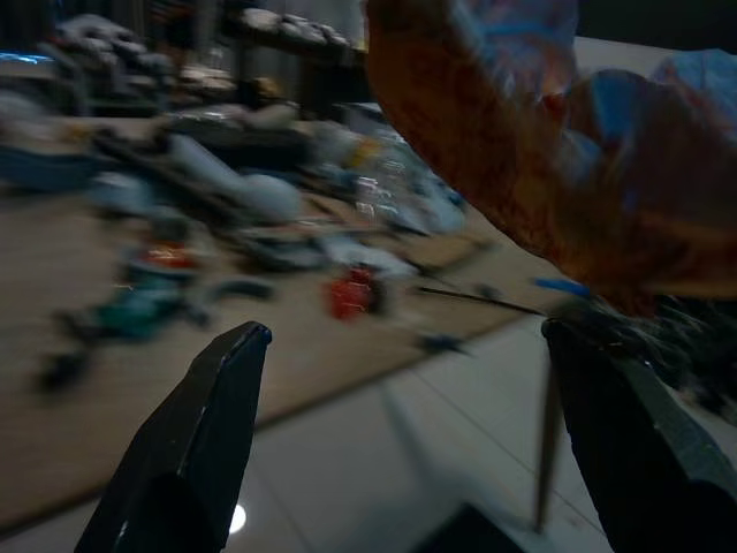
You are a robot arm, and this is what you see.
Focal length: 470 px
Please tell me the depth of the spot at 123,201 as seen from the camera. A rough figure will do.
0.44 meters or so.
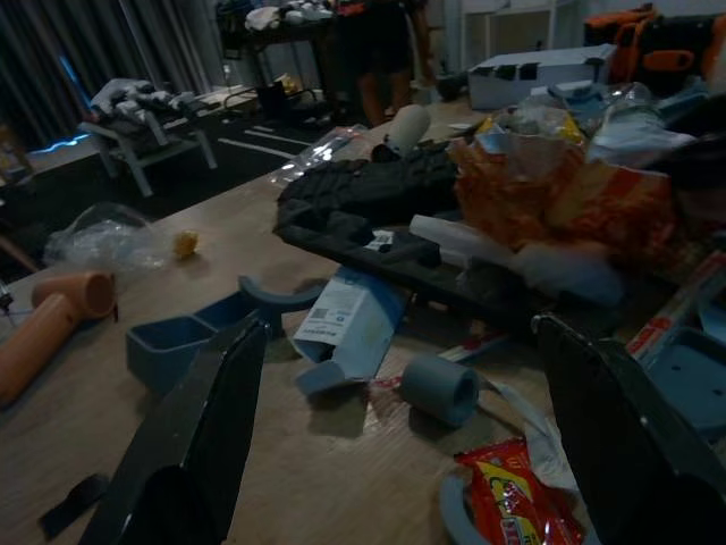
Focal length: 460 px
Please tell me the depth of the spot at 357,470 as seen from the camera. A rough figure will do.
0.22 meters or so.
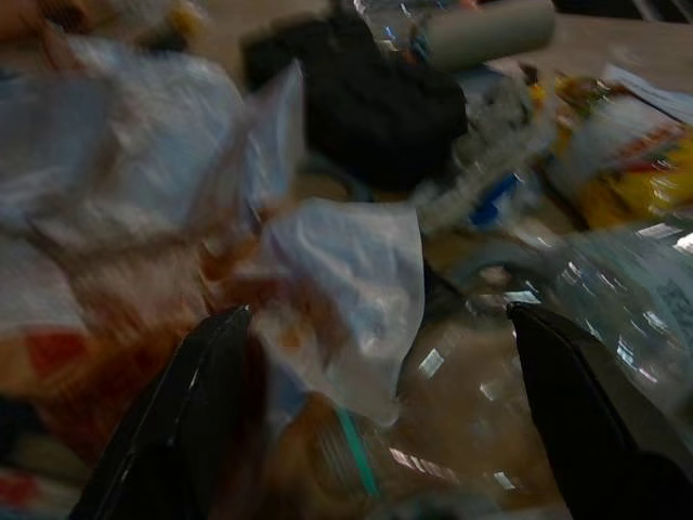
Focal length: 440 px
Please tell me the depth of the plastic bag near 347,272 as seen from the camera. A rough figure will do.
0.11 meters or so.
